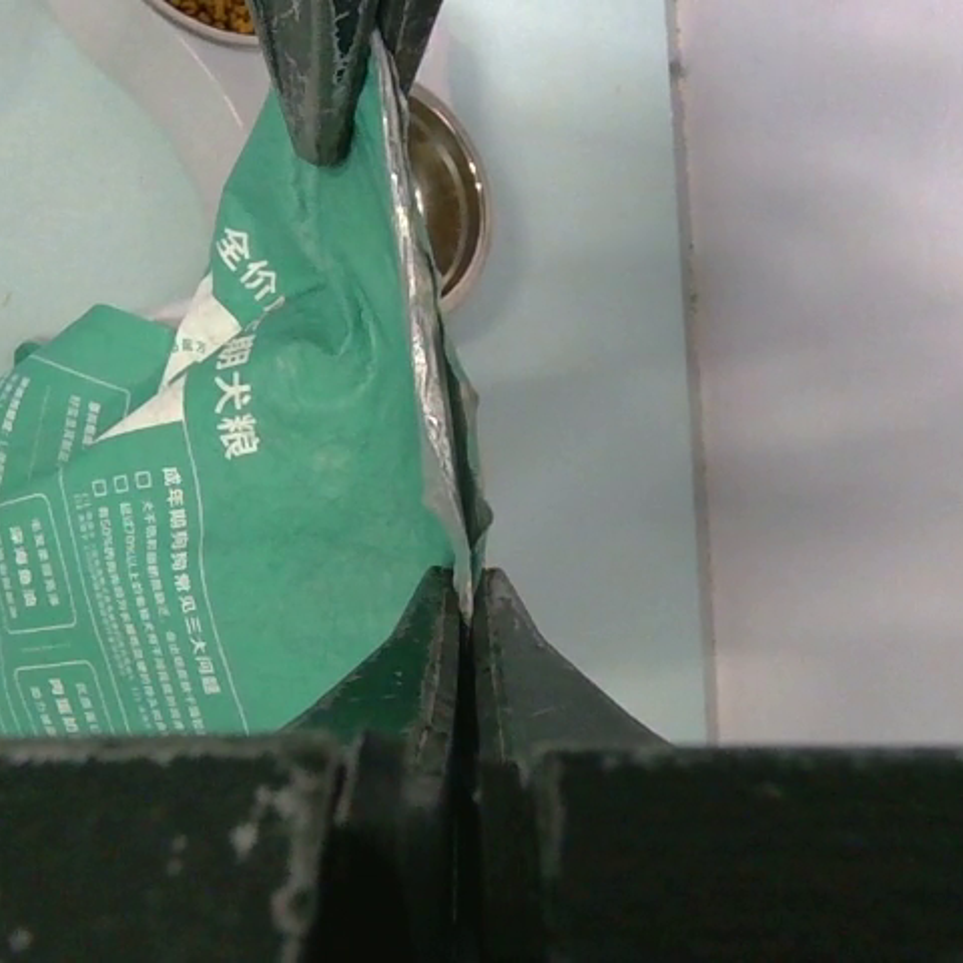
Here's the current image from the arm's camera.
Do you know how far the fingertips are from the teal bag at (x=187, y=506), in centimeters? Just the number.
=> 6.1
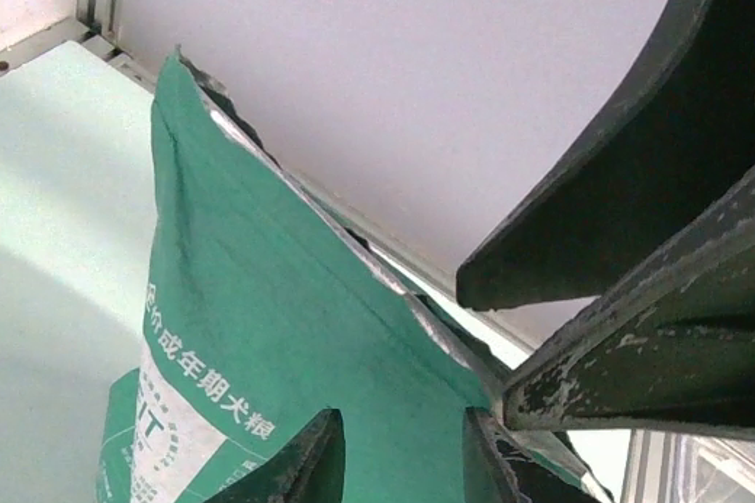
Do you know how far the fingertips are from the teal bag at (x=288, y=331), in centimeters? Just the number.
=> 3.9
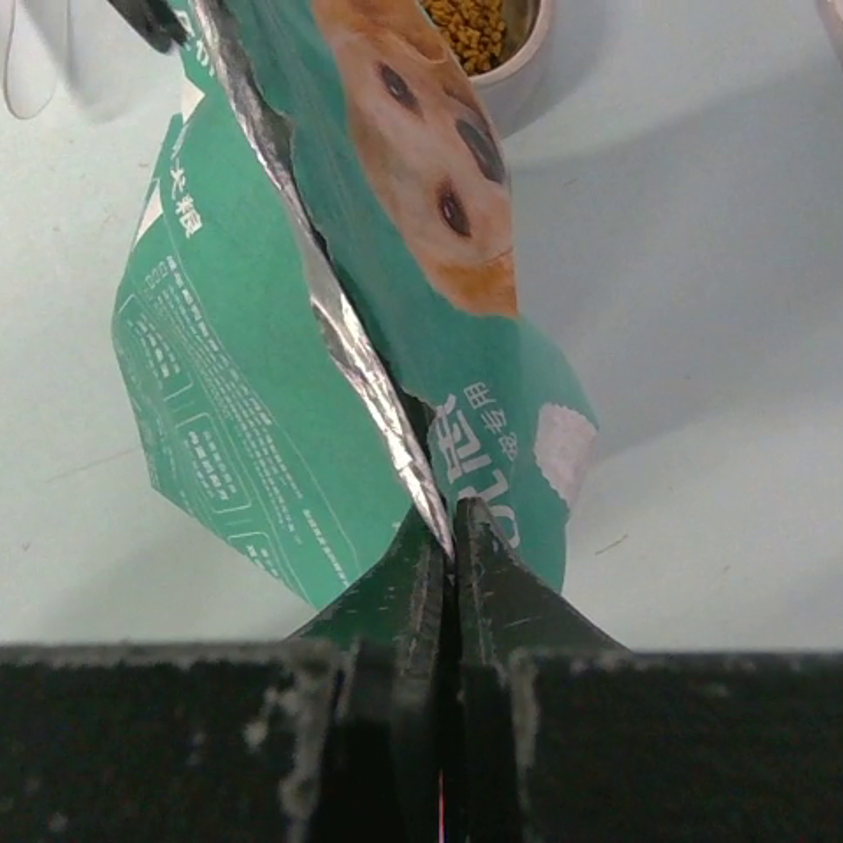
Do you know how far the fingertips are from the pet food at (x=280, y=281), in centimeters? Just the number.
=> 6.3
